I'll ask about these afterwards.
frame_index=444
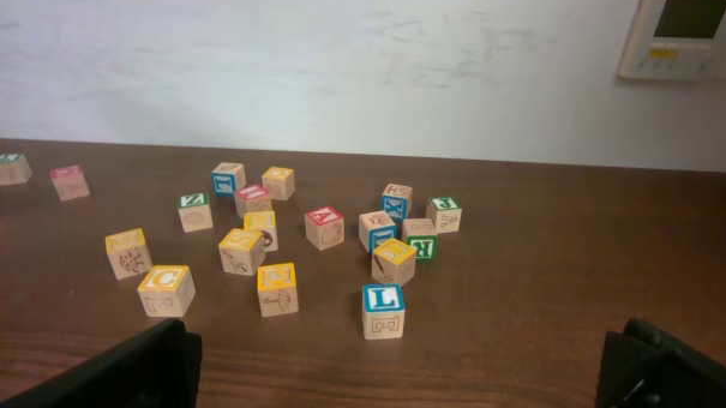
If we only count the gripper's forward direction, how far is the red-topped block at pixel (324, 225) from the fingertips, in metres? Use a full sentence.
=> The forward offset of the red-topped block at pixel (324, 225) from the gripper's fingertips along the approach axis is 0.281 meters.
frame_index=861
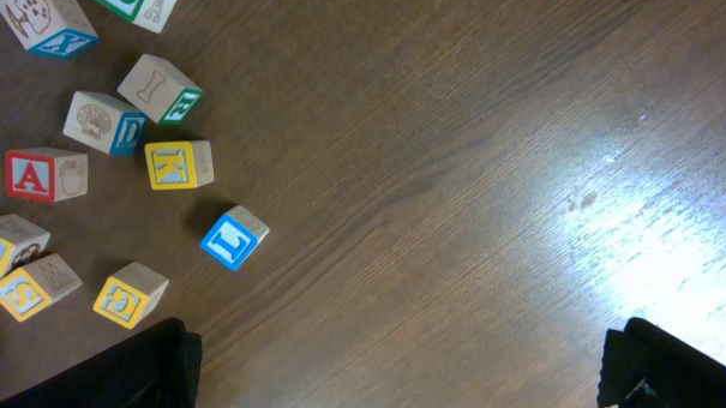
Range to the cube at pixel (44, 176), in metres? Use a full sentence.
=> As far as I can tell, the cube at pixel (44, 176) is 0.254 meters from the camera.
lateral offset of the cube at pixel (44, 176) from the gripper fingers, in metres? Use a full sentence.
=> Lining my fingers up with the cube at pixel (44, 176) takes a sideways move of 0.223 meters left.
